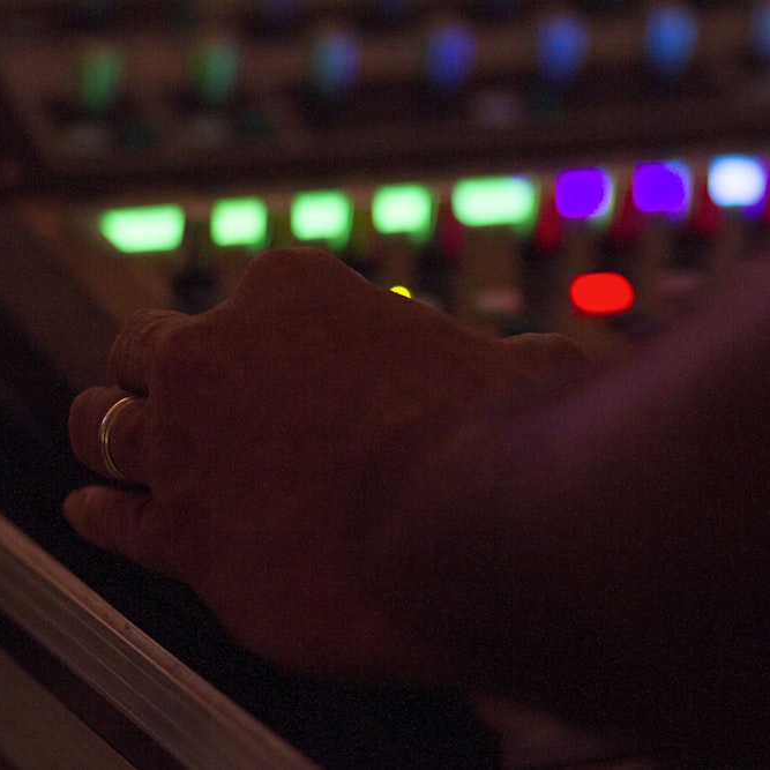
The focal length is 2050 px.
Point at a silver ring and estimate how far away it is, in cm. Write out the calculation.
Location: (107, 436)
Edge pixels: (109, 475), (114, 402)
Span in the image = √((114 - 109)² + (475 - 402)²) = 73 px
Physical span ≈ 2.0 cm
Distance from the camera = focal length · physical span / span in the image = 2050 · 2.0 / 73 = 56.2 cm
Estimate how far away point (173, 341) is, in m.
0.540
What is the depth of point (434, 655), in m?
0.507
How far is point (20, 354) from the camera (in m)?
0.663
